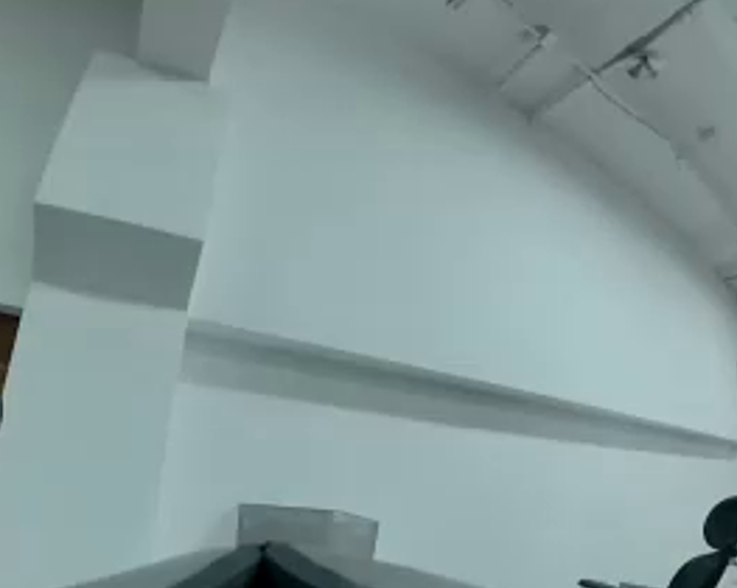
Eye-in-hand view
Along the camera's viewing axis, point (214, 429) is 43.7 in out.
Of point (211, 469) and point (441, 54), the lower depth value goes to point (211, 469).
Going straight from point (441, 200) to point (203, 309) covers 41.1 in.
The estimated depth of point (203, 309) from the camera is 41.2 in.
